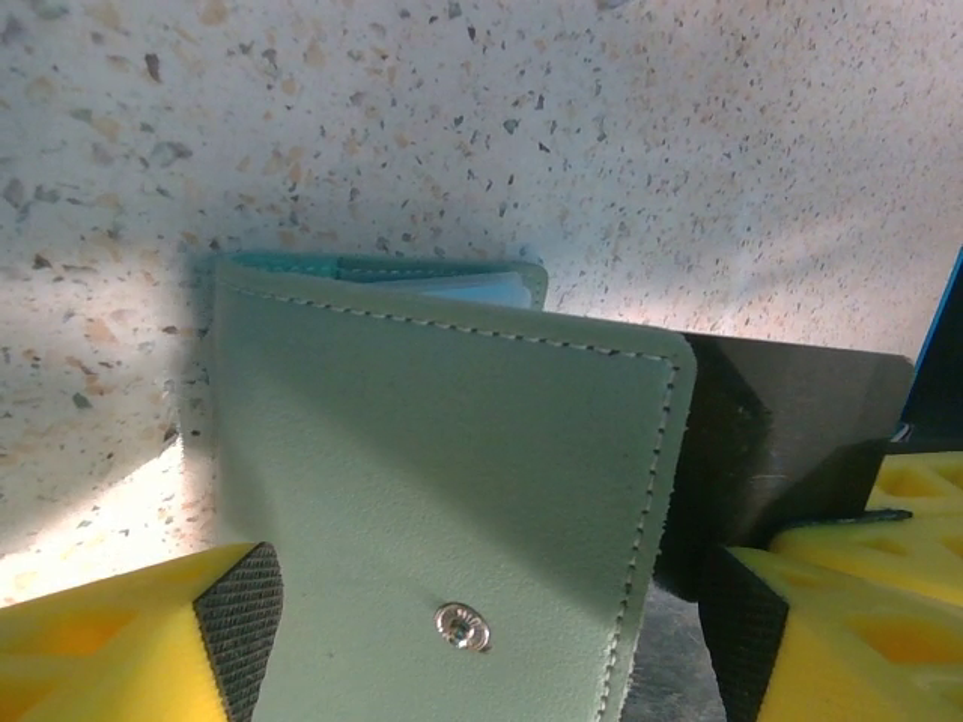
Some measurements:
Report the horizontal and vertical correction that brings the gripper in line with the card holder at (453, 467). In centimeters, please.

left 0.5, up 2.0

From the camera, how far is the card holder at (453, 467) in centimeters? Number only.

8.6

